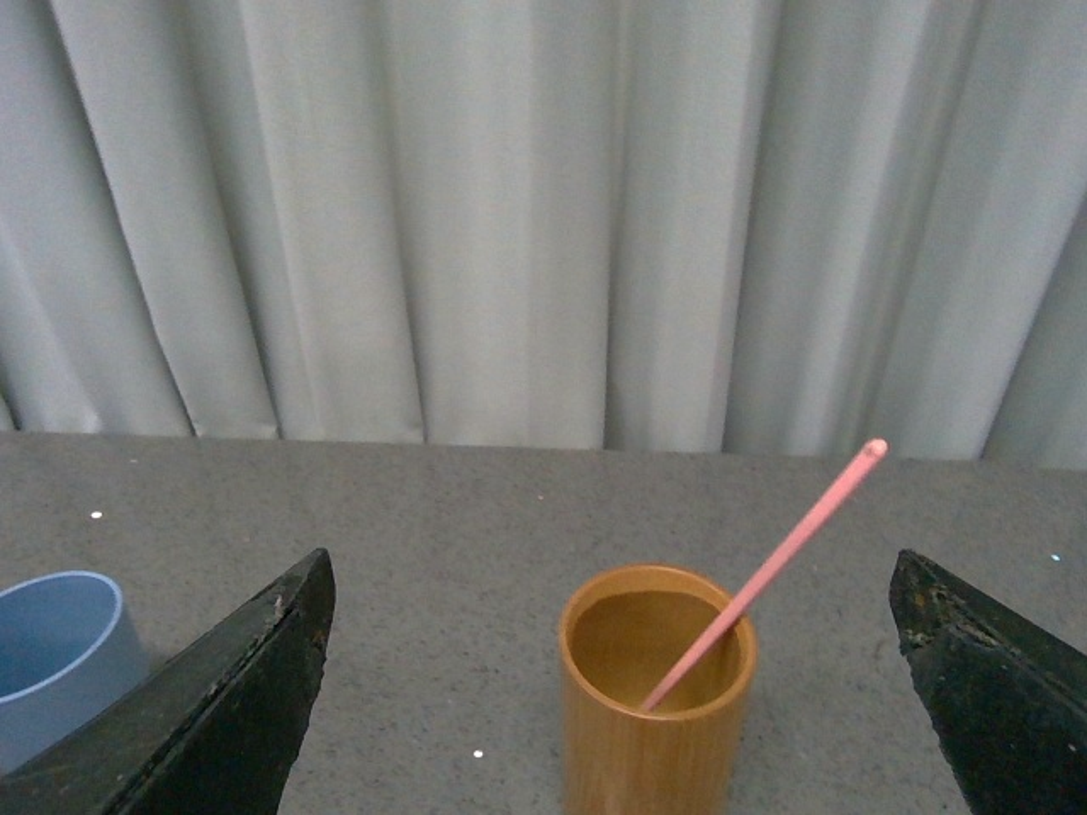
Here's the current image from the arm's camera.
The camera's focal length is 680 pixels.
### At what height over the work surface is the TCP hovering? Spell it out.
twenty-eight centimetres

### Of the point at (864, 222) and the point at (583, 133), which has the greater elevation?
the point at (583, 133)

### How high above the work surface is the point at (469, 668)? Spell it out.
zero centimetres

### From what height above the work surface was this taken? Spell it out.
thirty-six centimetres

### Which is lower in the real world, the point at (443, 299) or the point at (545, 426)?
the point at (545, 426)

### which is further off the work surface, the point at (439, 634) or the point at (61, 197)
the point at (61, 197)

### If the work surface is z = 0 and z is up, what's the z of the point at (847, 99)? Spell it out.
thirty centimetres

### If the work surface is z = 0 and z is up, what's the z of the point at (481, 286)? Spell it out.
sixteen centimetres

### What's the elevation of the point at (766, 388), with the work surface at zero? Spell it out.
five centimetres

